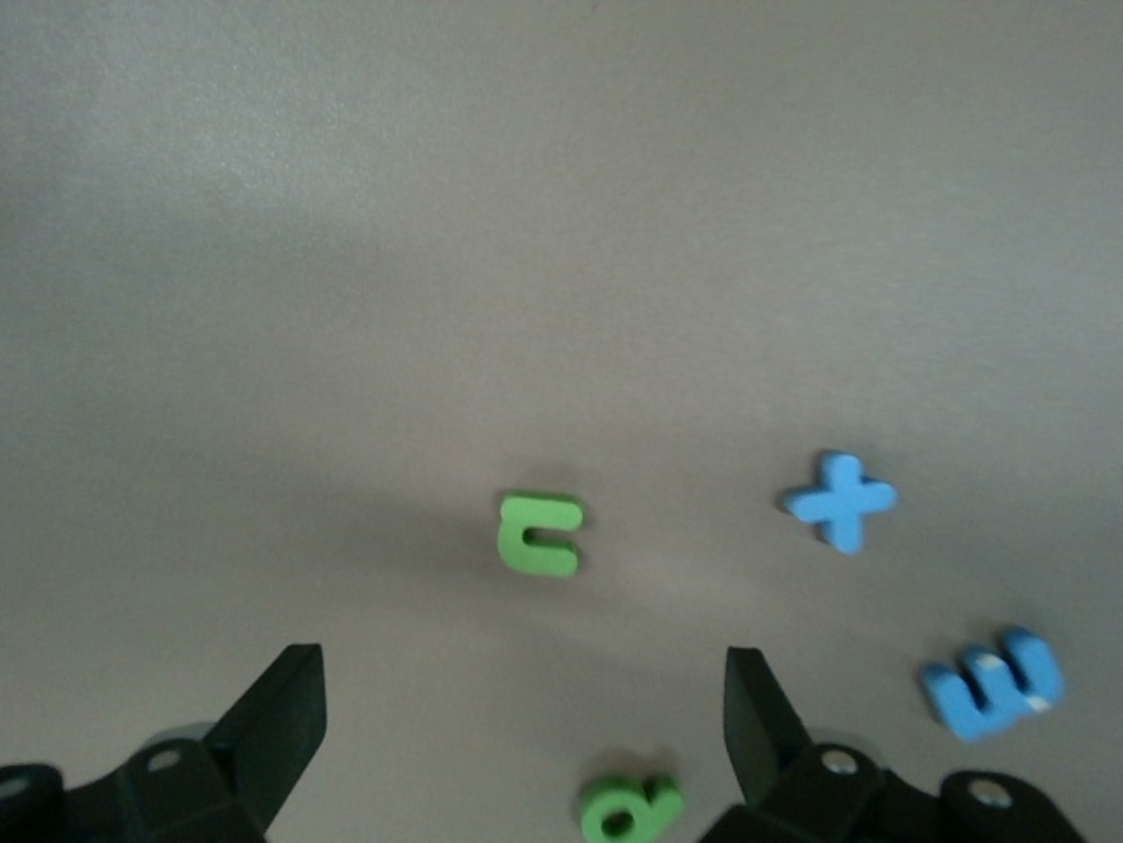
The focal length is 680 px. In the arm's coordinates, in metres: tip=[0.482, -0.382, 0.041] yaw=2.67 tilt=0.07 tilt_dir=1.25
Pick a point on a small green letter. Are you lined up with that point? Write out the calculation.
Small green letter: pixel (622, 808)
Spot straight below the gripper: (532, 604)
Gap right in the picture ≈ 0.026 m
Gap up in the picture ≈ -0.070 m
Picture right, in the arm's axes = (cos(yaw), sin(yaw)) = (cos(2.67), sin(2.67)) = (-0.891, 0.454)
Picture up, in the arm's axes = (-sin(yaw), cos(yaw)) = (-0.454, -0.891)
Move = gap right * picture right + gap up * picture up = 0.026 * (-0.891, 0.454) + (-0.070) * (-0.454, -0.891) = (0.009, 0.074) m
Goal = tip + move = (0.482, -0.382) + (0.009, 0.074) = (0.491, -0.308) m
Distance to move = sqrt(0.009^2 + 0.074^2) = 0.075 m
Lined up (within 0.02 m)? 0.075 >= 0.02, so no
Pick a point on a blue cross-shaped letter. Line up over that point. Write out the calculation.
Blue cross-shaped letter: pixel (836, 504)
Spot straight below the gripper: (532, 604)
Gap right in the picture ≈ 0.091 m
Gap up in the picture ≈ 0.032 m
Picture right, in the arm's axes = (cos(yaw), sin(yaw)) = (cos(2.67), sin(2.67)) = (-0.891, 0.454)
Picture up, in the arm's axes = (-sin(yaw), cos(yaw)) = (-0.454, -0.891)
Move = gap right * picture right + gap up * picture up = 0.091 * (-0.891, 0.454) + 0.032 * (-0.454, -0.891) = (-0.096, 0.013) m
Goal = tip + move = (0.482, -0.382) + (-0.096, 0.013) = (0.386, -0.369) m
Distance to move = sqrt((-0.096)^2 + 0.013^2) = 0.097 m
Lined up already (within 0.02 m)? 0.097 >= 0.02, so no
